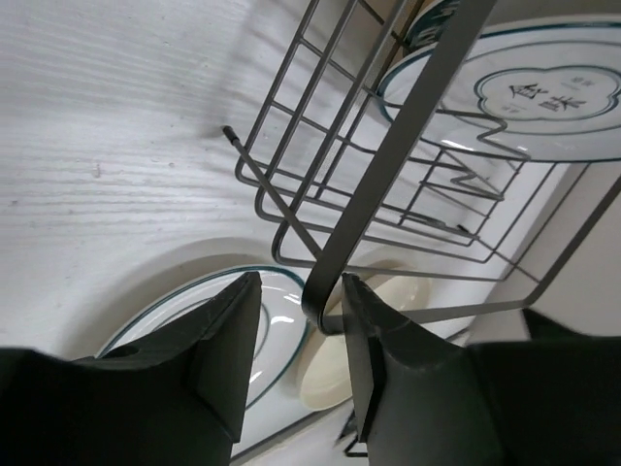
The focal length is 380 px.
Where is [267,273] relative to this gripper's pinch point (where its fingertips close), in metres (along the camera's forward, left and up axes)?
(0.117, 0.026, -0.008)

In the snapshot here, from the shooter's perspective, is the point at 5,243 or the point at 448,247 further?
the point at 448,247

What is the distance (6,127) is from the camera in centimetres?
14.0

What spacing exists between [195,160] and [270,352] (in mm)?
204

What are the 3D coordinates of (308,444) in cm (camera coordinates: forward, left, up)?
(56.1, 0.8, -30.6)

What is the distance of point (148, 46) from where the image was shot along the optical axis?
0.15 meters

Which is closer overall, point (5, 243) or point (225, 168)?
point (5, 243)

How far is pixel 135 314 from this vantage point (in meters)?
0.23

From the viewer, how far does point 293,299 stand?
299 mm

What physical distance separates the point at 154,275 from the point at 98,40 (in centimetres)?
12.4

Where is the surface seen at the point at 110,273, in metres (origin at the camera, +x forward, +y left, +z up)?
(0.200, 0.108, -0.018)

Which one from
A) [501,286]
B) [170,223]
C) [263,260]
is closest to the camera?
[170,223]

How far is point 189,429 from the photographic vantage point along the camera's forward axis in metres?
0.07

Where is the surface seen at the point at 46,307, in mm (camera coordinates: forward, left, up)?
(188, 134, -34)

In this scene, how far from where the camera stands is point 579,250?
0.68 meters

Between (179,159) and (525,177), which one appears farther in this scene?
(525,177)

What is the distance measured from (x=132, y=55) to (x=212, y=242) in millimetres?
113

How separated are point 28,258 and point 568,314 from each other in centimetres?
82.4

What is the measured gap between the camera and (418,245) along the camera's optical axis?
43.0cm

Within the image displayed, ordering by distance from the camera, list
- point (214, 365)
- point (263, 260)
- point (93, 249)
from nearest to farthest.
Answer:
point (214, 365) < point (93, 249) < point (263, 260)

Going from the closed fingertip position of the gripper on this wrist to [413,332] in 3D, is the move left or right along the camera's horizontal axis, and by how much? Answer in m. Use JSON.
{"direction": "right", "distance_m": 0.028}

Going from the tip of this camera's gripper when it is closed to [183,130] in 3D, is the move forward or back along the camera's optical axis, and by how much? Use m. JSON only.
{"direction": "forward", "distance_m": 0.034}

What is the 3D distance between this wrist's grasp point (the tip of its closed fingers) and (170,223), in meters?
0.10

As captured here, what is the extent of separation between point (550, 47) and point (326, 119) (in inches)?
4.78

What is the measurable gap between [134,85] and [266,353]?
24.7cm

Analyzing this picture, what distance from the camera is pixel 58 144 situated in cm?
15.3

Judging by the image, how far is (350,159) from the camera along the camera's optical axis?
0.903ft
